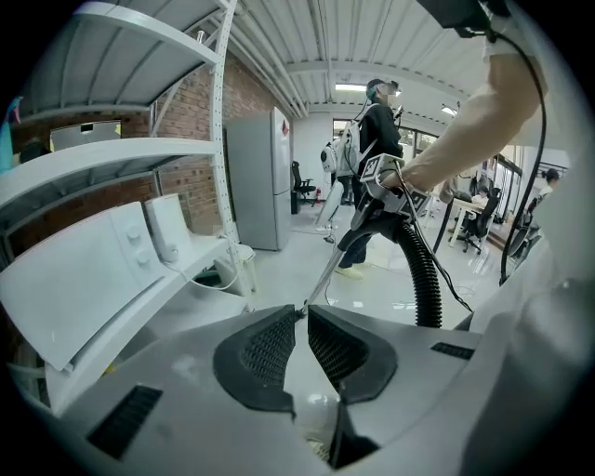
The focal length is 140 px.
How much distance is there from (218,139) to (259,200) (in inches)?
38.13

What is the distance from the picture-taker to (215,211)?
132.4 cm

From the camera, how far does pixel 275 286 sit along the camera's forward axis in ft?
3.862

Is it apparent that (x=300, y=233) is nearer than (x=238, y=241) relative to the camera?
No

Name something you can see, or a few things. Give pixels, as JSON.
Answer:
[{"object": "black vacuum hose", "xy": [423, 278]}]

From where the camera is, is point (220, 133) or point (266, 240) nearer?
point (220, 133)

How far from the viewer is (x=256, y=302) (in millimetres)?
1016

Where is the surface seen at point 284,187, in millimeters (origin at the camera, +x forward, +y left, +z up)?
(1563, 197, 578)

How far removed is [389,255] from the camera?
156.7 cm

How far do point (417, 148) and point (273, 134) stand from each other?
4826mm

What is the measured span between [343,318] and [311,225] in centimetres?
242.1

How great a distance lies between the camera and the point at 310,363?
2.012 feet

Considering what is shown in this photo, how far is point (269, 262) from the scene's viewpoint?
1.493 m

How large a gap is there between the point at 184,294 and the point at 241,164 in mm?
1290

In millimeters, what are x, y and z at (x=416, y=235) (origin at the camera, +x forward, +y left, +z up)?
(198, -196, 3)

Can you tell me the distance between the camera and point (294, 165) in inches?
132.65

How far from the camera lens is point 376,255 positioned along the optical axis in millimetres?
1579

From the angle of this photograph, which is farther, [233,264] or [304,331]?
[304,331]
